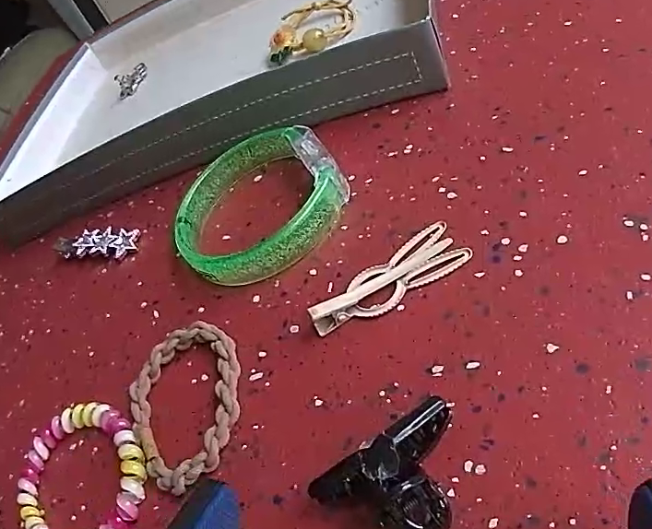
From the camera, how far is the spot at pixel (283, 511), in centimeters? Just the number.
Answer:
15.1
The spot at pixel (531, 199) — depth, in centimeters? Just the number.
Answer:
18.2
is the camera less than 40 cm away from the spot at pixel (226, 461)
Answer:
yes
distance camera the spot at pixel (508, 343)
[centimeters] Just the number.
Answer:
15.4
